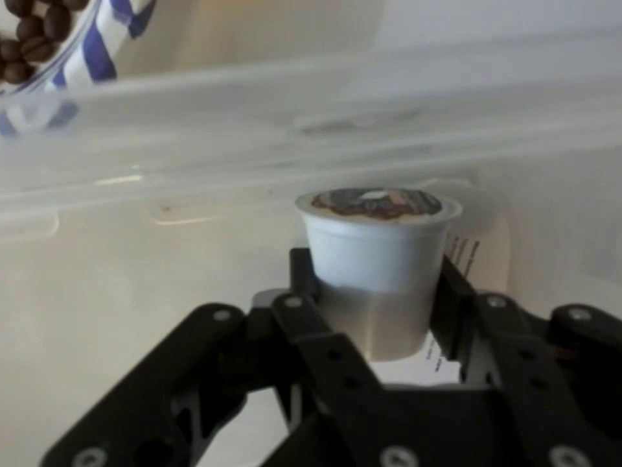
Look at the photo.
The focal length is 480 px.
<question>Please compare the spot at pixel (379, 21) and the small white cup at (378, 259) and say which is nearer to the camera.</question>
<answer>The small white cup at (378, 259)</answer>
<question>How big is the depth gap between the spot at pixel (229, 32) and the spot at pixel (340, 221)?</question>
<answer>Around 1.4 in</answer>
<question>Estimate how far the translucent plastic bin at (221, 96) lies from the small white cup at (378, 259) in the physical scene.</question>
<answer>Around 3.6 in</answer>
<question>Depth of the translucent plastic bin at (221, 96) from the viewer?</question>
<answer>Around 7.2 in</answer>
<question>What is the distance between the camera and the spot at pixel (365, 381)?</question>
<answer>Around 3.5 in</answer>
